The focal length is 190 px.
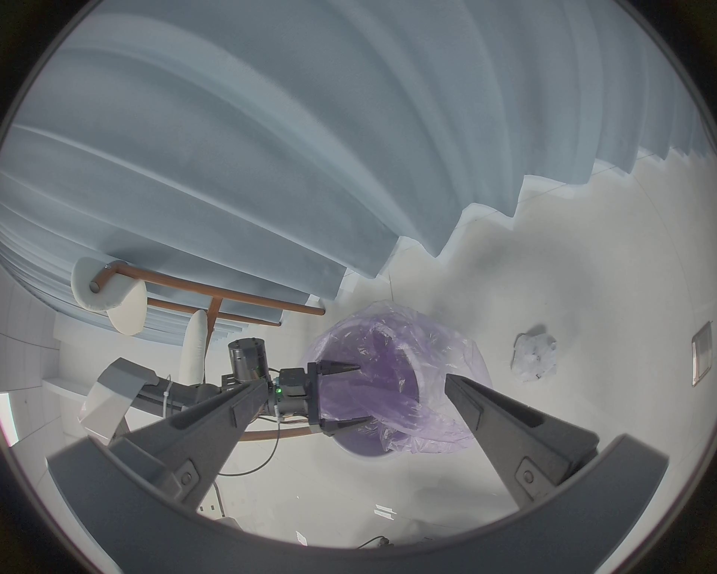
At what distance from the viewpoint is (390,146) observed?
9.46 inches

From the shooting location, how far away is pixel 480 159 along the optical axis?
0.260m

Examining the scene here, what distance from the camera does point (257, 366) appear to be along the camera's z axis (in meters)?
0.254

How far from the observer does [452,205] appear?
0.386 meters

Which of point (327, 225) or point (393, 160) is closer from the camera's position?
point (393, 160)

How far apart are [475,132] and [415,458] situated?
2.251 ft

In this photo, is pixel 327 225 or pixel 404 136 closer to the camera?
pixel 404 136

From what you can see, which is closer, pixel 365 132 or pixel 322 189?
pixel 365 132

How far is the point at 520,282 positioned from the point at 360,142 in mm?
417

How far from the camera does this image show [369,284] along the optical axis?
630 millimetres

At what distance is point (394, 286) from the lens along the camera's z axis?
56.4 cm

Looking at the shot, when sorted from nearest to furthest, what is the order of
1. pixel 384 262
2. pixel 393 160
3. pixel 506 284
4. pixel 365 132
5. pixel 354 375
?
1. pixel 365 132
2. pixel 393 160
3. pixel 354 375
4. pixel 506 284
5. pixel 384 262

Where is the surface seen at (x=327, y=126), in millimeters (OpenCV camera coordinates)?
(-34, -185, 179)

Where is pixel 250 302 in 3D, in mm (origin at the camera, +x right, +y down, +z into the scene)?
(-316, 41, 527)

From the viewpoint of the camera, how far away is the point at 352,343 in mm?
316

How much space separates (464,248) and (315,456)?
86.8 cm

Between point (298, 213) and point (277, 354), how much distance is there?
2.528 ft

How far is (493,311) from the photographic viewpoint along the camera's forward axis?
1.232 ft

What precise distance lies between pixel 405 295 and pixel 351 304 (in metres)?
0.204

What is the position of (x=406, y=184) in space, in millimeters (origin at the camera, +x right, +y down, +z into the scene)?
(81, -172, 291)

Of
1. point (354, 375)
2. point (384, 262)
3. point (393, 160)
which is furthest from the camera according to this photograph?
point (384, 262)

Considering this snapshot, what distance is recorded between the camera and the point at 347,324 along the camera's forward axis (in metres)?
0.318

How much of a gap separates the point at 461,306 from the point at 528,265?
0.184 m
